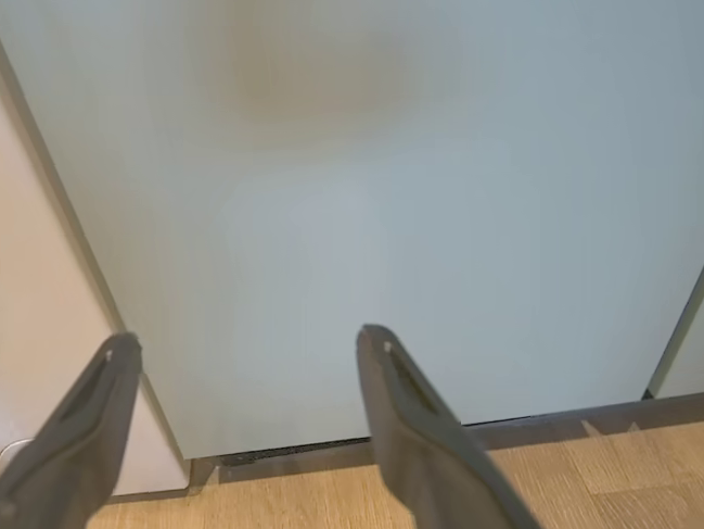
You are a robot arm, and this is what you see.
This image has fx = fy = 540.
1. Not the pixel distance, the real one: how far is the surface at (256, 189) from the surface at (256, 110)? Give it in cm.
I'd say 4.8 centimetres.
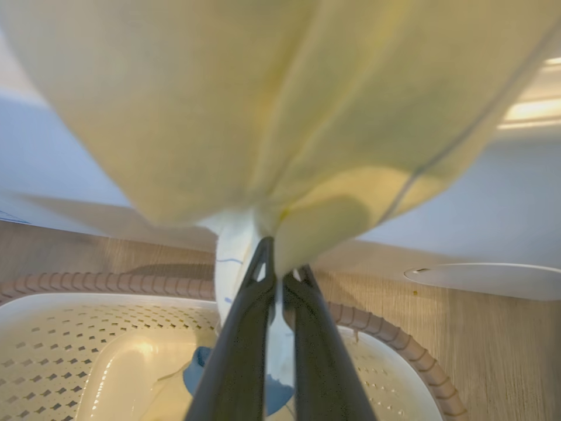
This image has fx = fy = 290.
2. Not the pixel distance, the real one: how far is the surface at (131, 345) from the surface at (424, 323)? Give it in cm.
I'd say 30.0 centimetres.
